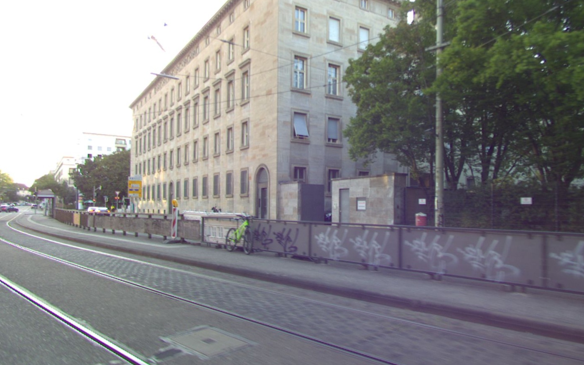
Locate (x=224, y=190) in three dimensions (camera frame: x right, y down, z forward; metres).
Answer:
(-6.46, 0.77, 40.42)

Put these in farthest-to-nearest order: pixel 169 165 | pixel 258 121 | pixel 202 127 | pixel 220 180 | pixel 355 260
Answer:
pixel 169 165
pixel 202 127
pixel 220 180
pixel 258 121
pixel 355 260

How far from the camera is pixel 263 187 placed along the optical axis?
3415cm

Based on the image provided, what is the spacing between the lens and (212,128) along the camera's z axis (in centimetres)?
4388

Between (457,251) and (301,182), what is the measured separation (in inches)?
890

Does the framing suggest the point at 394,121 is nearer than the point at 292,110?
Yes

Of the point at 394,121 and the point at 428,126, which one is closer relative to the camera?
the point at 394,121

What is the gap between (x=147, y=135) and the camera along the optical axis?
69.8m

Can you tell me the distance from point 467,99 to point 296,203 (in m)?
16.0

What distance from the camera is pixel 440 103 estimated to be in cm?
1807

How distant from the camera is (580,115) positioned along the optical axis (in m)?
12.8

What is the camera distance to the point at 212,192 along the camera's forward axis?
43.2 metres

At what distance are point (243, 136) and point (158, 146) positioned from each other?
1183 inches

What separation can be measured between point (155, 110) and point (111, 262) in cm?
5840

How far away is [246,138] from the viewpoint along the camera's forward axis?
123ft

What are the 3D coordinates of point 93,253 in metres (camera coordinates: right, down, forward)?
(-6.25, 2.16, 13.24)

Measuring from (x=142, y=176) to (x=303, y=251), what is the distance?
61224 millimetres

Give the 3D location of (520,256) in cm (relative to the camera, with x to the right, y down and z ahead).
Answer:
(358, 112, 638)

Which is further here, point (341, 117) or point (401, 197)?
point (341, 117)

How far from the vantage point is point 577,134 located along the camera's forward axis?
42.7ft

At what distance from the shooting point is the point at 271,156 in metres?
32.4

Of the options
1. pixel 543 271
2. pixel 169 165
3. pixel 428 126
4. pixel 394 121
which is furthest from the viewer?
pixel 169 165

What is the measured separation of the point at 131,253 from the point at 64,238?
781 centimetres
